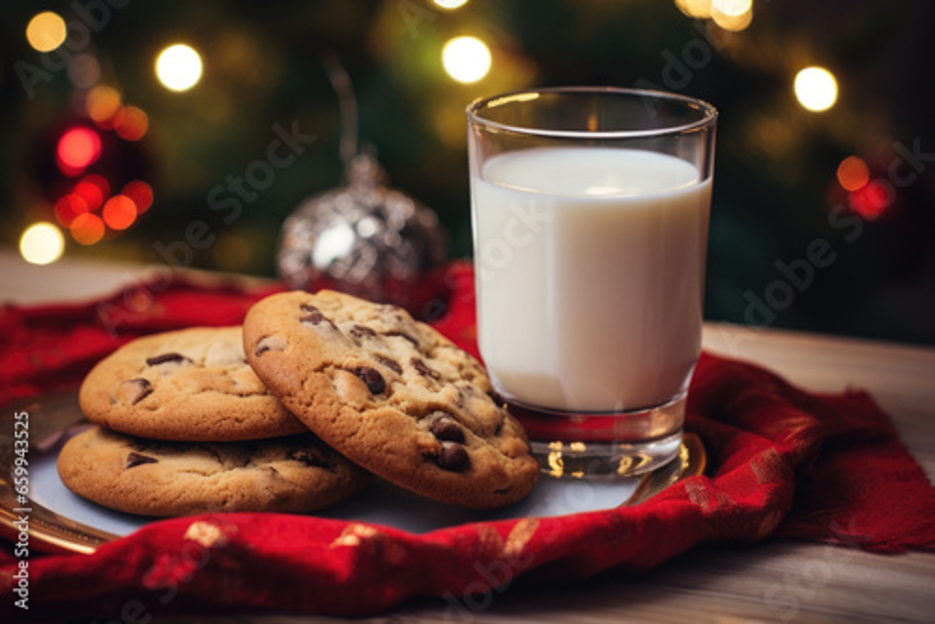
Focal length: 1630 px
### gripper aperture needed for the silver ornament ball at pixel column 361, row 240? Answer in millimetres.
I'd estimate 66 millimetres.

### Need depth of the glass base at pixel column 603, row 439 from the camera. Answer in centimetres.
Depth: 47 centimetres.

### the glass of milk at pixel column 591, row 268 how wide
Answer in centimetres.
I'd estimate 7 centimetres.

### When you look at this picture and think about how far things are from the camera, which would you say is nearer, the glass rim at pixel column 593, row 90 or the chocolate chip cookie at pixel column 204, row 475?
Should be the chocolate chip cookie.

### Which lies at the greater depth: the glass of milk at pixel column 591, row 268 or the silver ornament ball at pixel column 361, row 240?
Farther: the silver ornament ball

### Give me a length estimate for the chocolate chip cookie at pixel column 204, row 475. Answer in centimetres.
close to 8 centimetres

